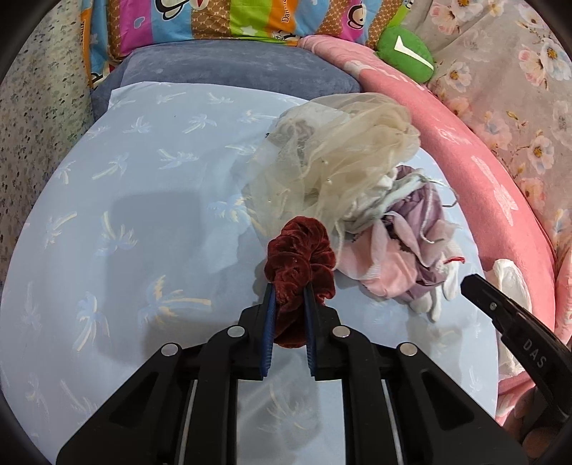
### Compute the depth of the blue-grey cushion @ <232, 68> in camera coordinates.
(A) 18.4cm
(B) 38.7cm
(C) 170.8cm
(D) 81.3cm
B

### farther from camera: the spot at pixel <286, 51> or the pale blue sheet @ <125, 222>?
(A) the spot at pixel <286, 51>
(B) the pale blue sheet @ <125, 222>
A

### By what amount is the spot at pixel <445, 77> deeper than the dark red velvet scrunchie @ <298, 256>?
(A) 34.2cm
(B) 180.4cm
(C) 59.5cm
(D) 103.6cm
C

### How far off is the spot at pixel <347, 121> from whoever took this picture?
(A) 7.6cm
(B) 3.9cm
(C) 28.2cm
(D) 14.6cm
D

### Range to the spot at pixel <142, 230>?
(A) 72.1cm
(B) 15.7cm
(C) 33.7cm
B

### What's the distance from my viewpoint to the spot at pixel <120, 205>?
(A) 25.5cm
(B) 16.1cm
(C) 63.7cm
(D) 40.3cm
B

